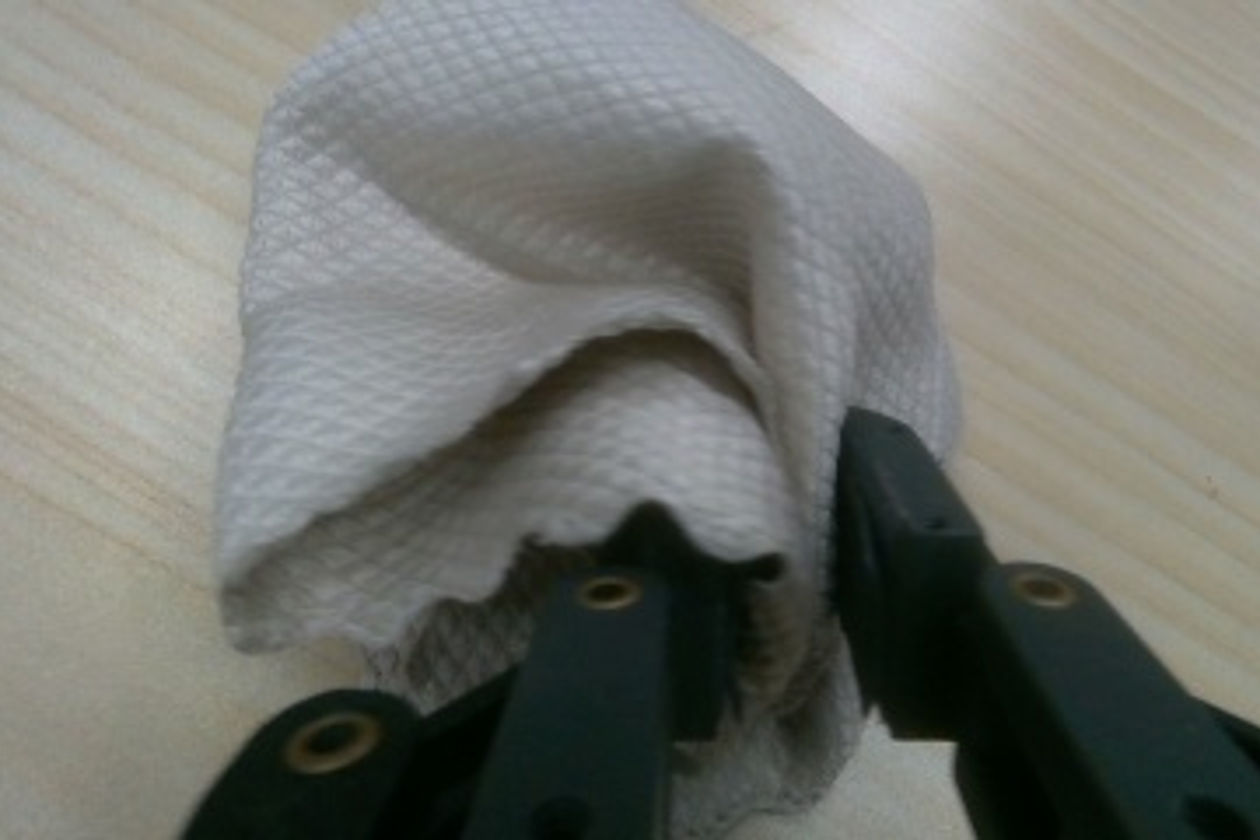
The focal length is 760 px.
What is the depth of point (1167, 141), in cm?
18.6
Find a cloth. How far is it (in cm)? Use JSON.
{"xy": [586, 267], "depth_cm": 9.2}
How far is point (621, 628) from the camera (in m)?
0.064
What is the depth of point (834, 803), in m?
0.088
